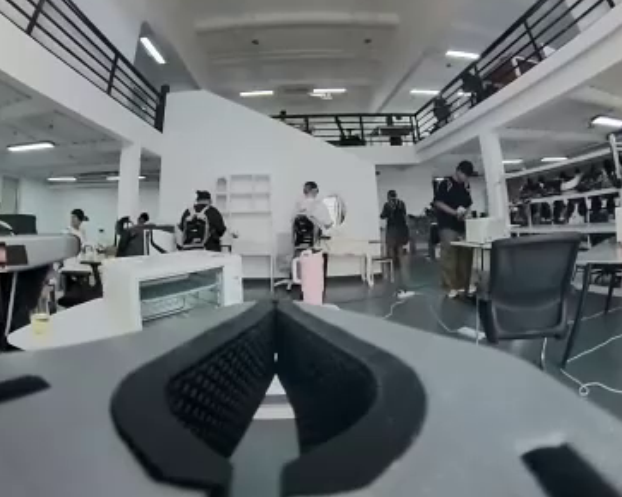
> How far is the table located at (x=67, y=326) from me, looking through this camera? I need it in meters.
0.808 m
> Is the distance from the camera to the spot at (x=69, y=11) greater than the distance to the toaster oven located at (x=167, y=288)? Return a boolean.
True
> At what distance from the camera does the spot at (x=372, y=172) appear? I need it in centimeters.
462.4 cm
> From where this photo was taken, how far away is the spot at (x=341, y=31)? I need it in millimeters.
5261 mm
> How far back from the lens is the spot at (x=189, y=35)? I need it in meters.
4.402 m
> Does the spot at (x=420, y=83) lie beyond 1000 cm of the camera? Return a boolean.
False
